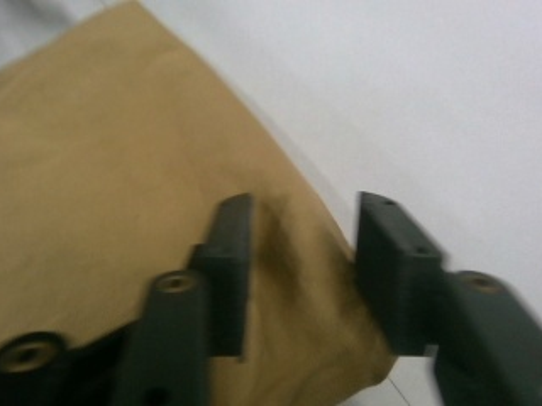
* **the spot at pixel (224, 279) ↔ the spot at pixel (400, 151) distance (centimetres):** 12.0
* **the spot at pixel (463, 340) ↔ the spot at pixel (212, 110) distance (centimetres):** 11.7
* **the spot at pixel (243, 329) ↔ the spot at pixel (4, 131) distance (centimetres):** 14.1
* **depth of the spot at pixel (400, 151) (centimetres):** 16.6
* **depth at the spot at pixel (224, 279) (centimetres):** 7.5
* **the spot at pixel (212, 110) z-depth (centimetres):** 14.6
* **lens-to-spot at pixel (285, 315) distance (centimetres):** 9.8
